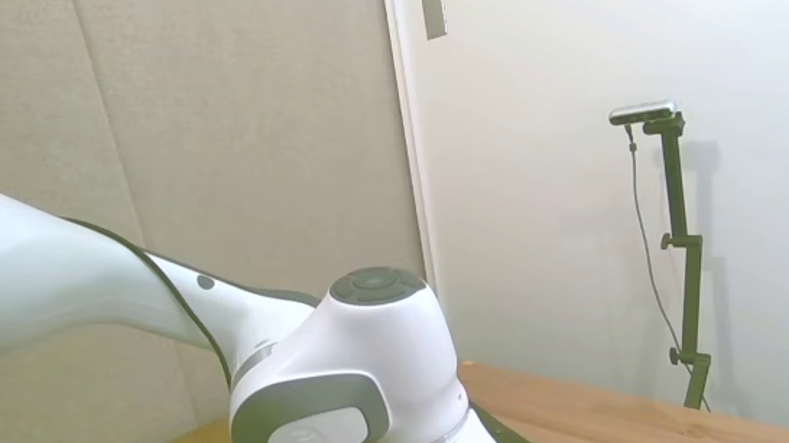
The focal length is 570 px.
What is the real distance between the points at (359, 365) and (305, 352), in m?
0.039
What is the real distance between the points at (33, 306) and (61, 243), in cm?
4.2
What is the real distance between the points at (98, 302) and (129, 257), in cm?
3.8
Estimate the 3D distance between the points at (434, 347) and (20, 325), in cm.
25.7
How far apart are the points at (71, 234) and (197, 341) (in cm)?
14.0
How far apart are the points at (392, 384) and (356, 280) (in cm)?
8.2
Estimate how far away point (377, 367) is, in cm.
41.4
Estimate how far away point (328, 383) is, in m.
0.398
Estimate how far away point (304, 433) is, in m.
0.397
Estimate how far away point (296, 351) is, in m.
0.407
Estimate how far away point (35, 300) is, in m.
0.335
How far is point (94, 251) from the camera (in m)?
0.384
